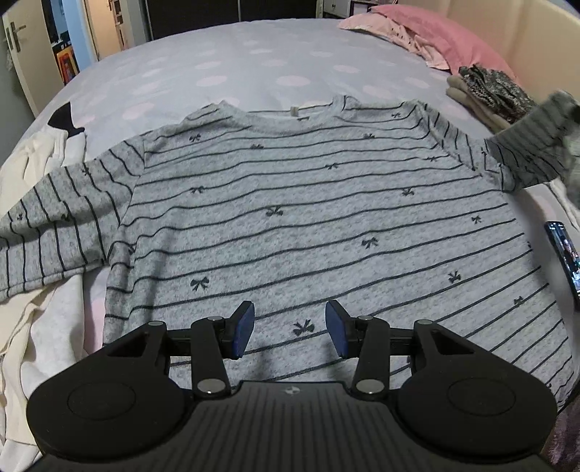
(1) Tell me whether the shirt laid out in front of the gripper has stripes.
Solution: Yes, the shirt has thin dark stripes.
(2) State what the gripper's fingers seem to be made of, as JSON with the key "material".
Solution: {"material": "black plastic"}
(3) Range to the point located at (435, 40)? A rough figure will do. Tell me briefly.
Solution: Approximately 649 mm.
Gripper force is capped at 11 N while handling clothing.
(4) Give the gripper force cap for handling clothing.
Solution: 11 N
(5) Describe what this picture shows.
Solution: A grey striped long-sleeved shirt is spread out on a bed in front of a black gripper, with other fabrics around it and a dark handheld device at the right.
